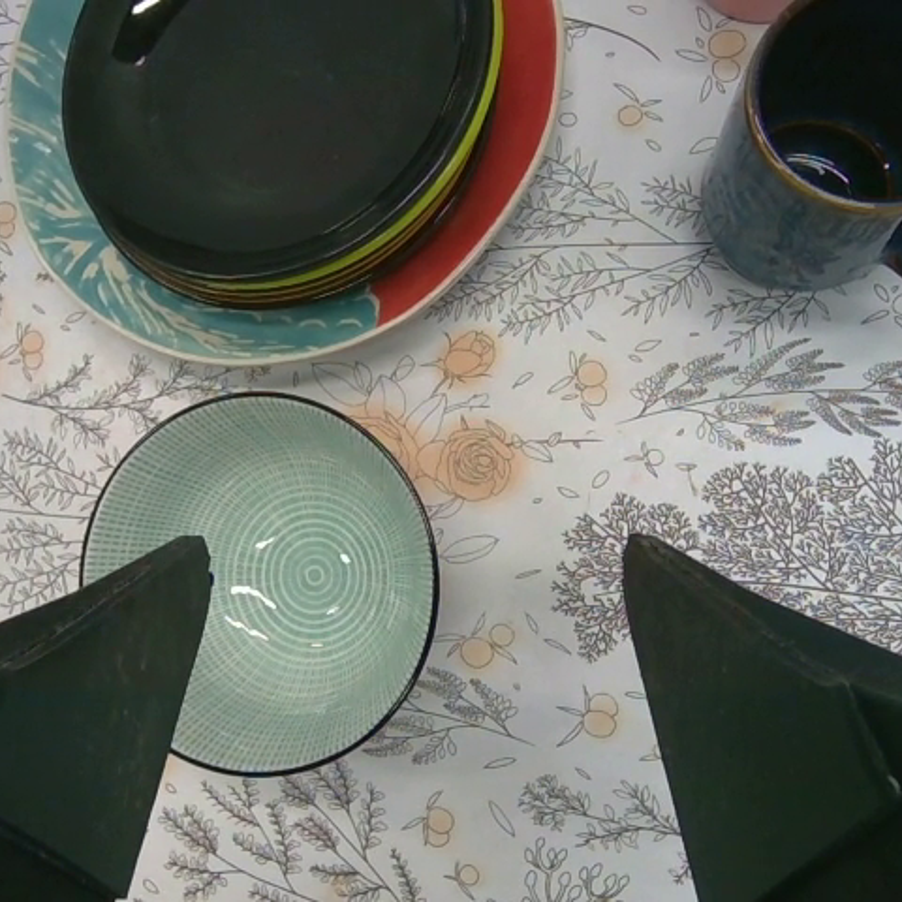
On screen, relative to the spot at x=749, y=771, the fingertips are higher.
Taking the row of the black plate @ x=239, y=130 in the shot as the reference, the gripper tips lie below it.
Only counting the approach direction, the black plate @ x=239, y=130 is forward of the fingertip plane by 15.9cm.
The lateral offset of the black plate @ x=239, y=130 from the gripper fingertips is 6.0cm to the left.
